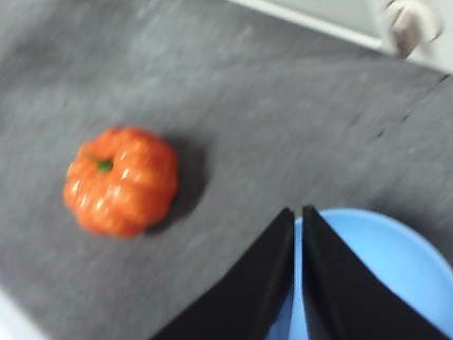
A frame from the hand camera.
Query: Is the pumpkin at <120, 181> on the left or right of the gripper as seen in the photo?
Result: left
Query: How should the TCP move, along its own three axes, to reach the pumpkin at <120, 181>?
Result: 12.5 cm to the left, 9.9 cm down, 19.5 cm forward
